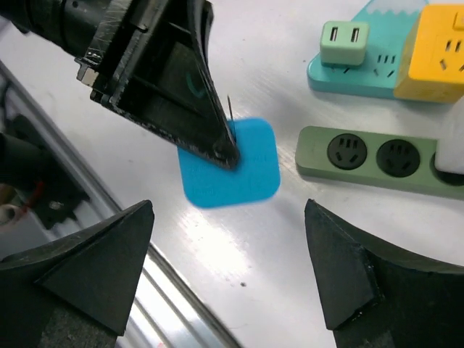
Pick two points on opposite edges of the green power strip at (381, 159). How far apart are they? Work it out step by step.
Real size ≈ 12.3 cm
Opposite edges: (297, 148), (434, 167)
Size in pixels = √((434 - 297)² + (167 - 148)²) = 138 px
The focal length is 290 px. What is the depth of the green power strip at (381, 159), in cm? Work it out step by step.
Depth = focal length · real size / size in pixels = 290 · 12.3 / 138 = 25.8 cm
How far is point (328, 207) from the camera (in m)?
0.295
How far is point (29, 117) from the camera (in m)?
0.446
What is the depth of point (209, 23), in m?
0.215
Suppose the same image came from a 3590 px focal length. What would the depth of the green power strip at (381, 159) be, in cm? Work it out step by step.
Depth = focal length · real size / size in pixels = 3590 · 12.3 / 138 = 320.0 cm
